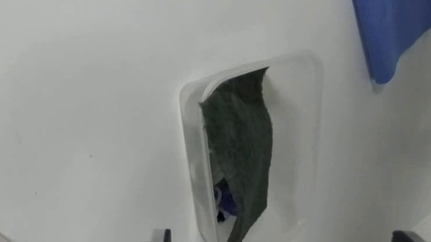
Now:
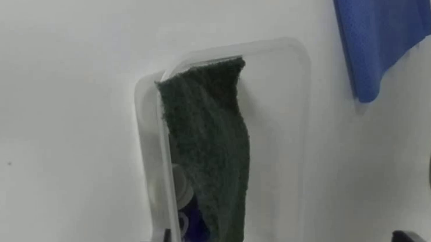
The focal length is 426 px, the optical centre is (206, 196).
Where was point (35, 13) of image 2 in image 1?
[107, 45]
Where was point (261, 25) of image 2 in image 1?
[284, 28]
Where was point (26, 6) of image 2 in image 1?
[101, 41]
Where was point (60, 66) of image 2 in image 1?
[125, 82]
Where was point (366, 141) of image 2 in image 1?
[382, 116]
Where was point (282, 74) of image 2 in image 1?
[303, 66]
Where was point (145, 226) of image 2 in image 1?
[187, 196]
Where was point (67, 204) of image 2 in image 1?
[131, 183]
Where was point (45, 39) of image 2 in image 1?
[114, 63]
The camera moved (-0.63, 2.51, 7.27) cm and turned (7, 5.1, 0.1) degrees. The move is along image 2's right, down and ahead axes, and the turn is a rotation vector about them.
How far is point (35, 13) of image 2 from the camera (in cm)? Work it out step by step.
In image 1: (107, 45)
Lens distortion: small
Corrected for the turn = (107, 45) rotated by (-7, -5.1, -0.1) degrees = (70, 99)
Shift in y = 99 - 13 = 86 px
Pixels from centre = 99 - 196 = -97 px
Depth = (focal length * move down - pixels from centre * move ahead) / shift = (426 * 2.51 - (-97) * 7.27) / 86 = (1069.26 - (-705.19)) / 86 = 1774.45 / 86 = 20.6 cm
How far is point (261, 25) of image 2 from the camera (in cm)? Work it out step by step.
In image 1: (284, 28)
Lens distortion: small
Corrected for the turn = (284, 28) rotated by (-7, -5.1, -0.1) degrees = (243, 87)
Shift in y = 87 - 25 = 62 px
Pixels from centre = 87 - 196 = -109 px
Depth = (focal length * move down - pixels from centre * move ahead) / shift = (426 * 2.51 - (-109) * 7.27) / 62 = (1069.26 - (-792.43)) / 62 = 1861.69 / 62 = 30.0 cm
